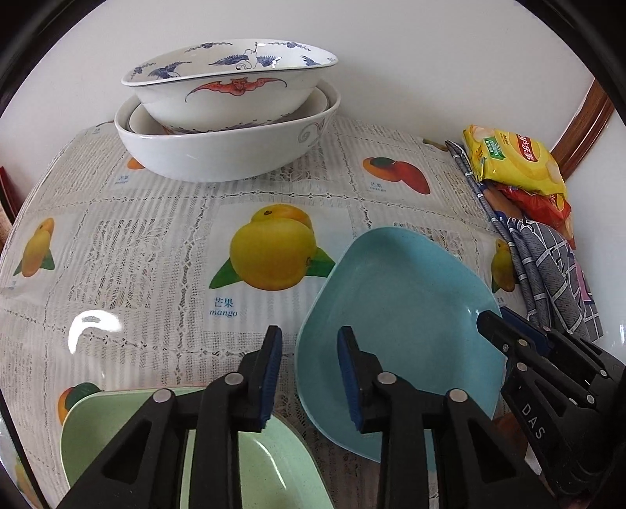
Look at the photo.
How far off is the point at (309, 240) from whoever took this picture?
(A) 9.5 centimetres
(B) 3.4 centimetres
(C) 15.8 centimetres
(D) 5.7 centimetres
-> C
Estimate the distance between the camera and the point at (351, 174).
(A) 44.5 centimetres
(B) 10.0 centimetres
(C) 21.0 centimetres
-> C
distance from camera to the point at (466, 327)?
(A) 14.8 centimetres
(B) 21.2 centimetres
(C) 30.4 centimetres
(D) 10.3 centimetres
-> A
